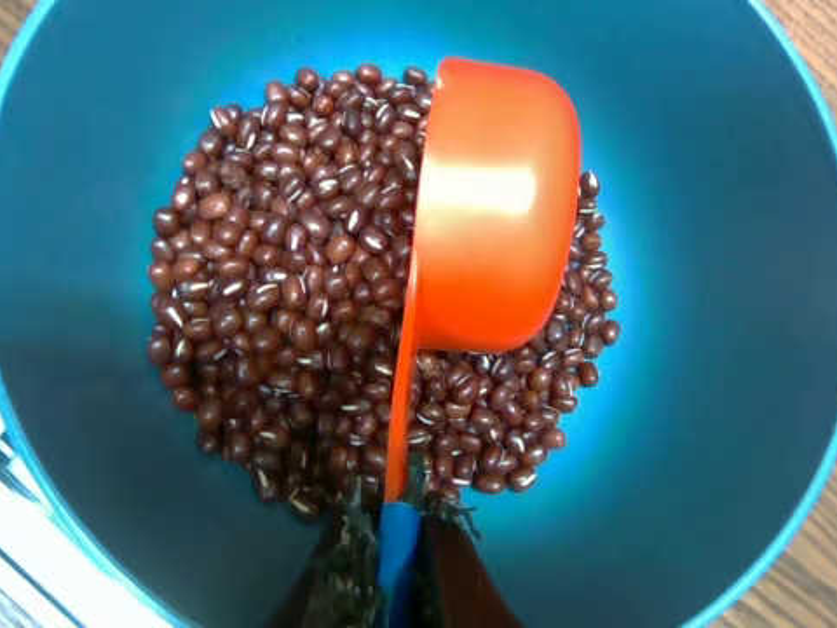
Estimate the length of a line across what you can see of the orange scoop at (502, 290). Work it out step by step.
True size ≈ 2.9 cm
Edges: (409, 278), (556, 297)
Size in the image = √((556 - 409)² + (297 - 278)²) = 148 px
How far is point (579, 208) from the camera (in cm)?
17.0
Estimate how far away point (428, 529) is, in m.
0.077
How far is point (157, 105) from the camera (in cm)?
13.0
